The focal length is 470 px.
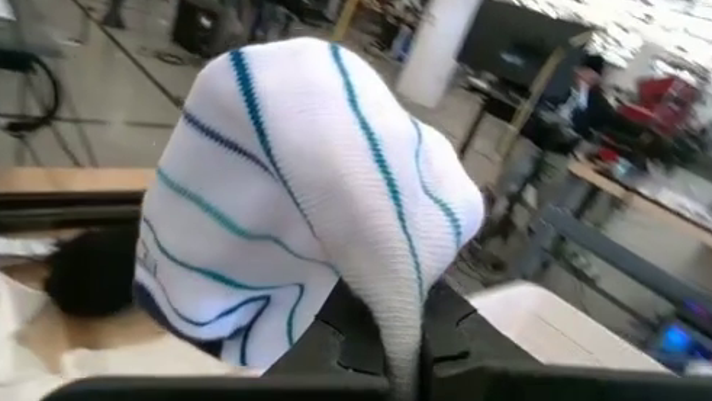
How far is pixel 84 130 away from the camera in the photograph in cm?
273.8

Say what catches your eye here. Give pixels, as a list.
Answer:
- striped sock (289, 211)

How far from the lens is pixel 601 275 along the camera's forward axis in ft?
10.168

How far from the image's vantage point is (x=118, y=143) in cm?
275.5

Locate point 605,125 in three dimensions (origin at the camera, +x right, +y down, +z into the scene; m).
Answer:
(1.645, -0.496, 3.199)

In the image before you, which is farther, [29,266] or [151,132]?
[151,132]

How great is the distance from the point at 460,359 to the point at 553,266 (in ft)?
11.375

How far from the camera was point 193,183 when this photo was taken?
0.360 feet

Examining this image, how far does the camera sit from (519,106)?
10.118 ft

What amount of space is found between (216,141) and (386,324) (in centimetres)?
5.5

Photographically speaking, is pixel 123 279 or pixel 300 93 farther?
pixel 123 279

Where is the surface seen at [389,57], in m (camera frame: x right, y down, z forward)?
(0.380, -1.675, 5.514)

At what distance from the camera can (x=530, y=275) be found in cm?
309.2

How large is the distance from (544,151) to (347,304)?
353.6 centimetres

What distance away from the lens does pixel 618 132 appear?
319.2 cm

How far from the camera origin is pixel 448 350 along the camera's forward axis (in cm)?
6.5

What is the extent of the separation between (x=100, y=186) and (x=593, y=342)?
74.4 cm

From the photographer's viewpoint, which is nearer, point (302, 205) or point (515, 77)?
point (302, 205)
